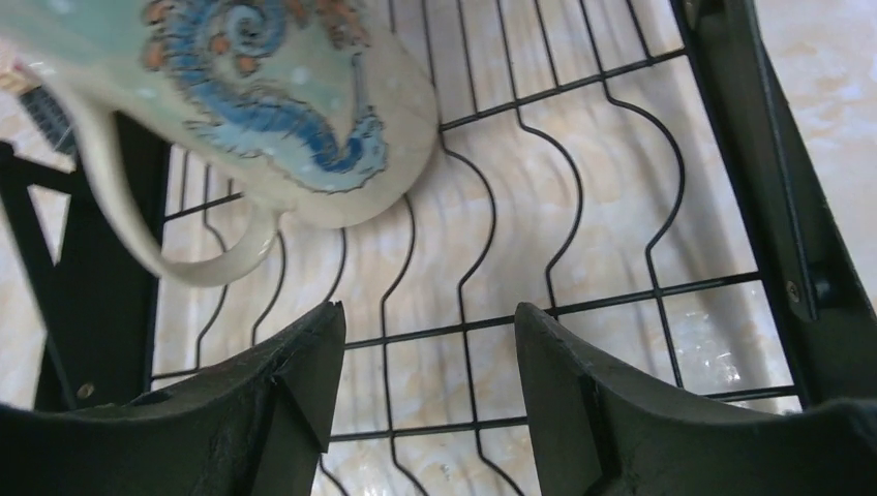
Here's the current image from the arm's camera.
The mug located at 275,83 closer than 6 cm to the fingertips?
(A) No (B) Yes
A
